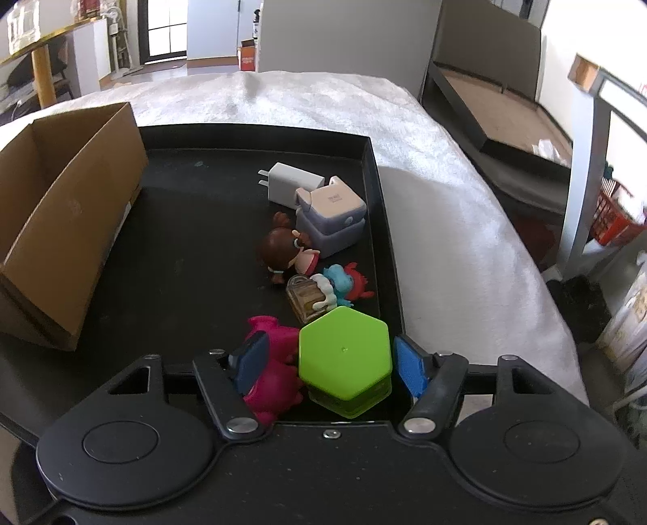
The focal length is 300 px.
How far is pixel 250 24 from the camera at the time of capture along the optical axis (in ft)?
6.357

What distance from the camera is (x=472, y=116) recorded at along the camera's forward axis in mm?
485

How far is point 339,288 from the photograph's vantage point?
20.3cm

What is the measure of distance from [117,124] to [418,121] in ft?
1.447

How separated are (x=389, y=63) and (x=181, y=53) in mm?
2449

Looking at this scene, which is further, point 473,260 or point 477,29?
point 477,29

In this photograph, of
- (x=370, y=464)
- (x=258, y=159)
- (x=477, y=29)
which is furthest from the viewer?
(x=477, y=29)

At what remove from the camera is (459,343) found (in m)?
0.205

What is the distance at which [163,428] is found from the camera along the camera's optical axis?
0.161ft

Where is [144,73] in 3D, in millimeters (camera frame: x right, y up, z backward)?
(-1884, 1915, -2111)

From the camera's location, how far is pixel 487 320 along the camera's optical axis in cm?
22.0

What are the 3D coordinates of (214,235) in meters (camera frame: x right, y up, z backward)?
(-0.101, 0.025, -0.243)

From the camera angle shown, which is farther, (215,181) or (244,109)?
(244,109)

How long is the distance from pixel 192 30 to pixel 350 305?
2.994 metres

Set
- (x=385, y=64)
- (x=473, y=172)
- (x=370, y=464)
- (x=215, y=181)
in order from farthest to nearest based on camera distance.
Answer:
(x=385, y=64)
(x=473, y=172)
(x=215, y=181)
(x=370, y=464)

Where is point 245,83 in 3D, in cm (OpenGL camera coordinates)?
(-18.3, 38.0, -53.2)

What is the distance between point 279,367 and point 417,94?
183.7cm

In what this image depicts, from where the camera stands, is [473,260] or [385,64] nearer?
[473,260]

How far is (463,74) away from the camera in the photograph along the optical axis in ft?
2.079

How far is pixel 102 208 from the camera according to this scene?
0.180 metres

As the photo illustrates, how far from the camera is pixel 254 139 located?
1.050 feet

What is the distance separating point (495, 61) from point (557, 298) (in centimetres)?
67.3

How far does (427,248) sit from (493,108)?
573 millimetres
